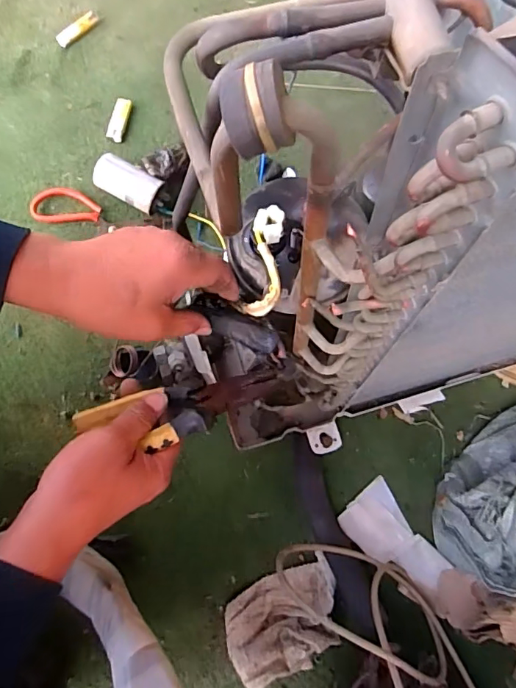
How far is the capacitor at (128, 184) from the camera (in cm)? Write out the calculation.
Endpoints: (94, 164), (155, 197)
True size ≈ 9.7 cm
Apparent size = √((155 − 94)² + (197 − 164)²) = 69 px
Focal length ≈ 490 px
Distance from the camera = focal length × true size ÷ apparent size = 490 × 9.7 ÷ 69 = 68.9 cm
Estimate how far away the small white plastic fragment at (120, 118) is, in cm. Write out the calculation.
Endpoints: (126, 98), (113, 142)
True size ≈ 6.9 cm
Apparent size = √((126 − 113)² + (142 − 98)²) = 46 px
Distance from the camera = focal length × true size ÷ apparent size = 490 × 6.9 ÷ 46 = 73.5 cm
